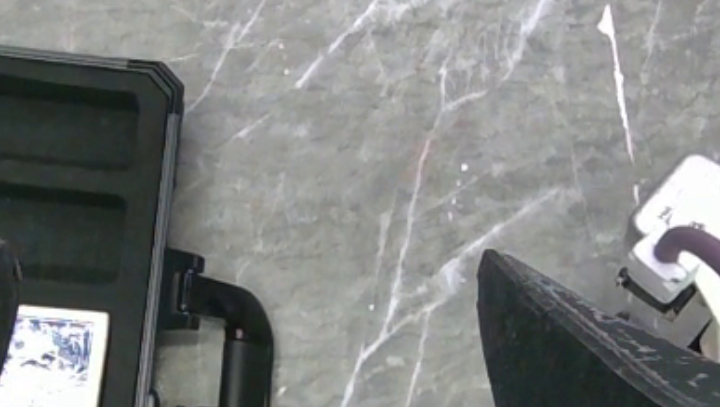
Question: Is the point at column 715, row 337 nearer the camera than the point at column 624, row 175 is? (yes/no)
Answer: Yes

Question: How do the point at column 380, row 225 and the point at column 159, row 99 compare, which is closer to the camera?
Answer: The point at column 159, row 99

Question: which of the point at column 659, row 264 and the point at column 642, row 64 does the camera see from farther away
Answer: The point at column 642, row 64

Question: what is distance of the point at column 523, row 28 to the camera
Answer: Approximately 48.7 centimeters

